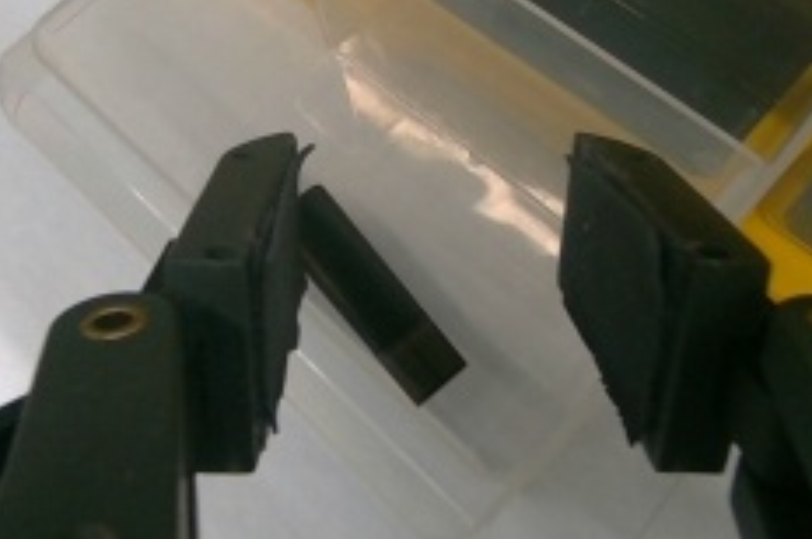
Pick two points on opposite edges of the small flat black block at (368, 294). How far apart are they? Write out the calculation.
Actual span ≈ 1.7 cm
Endpoints: (344, 315), (393, 275)
Span in pixels = √((393 − 344)² + (315 − 275)²) = 63 px
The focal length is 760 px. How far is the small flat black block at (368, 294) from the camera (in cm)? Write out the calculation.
Depth = focal length × actual span ÷ span in pixels = 760 × 1.7 ÷ 63 = 20.5 cm
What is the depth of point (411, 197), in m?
0.235
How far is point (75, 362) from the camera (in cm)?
6.5
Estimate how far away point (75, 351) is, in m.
0.066
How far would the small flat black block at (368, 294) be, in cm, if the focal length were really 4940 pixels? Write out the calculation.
Depth = focal length × actual span ÷ span in pixels = 4940 × 1.7 ÷ 63 = 133.3 cm
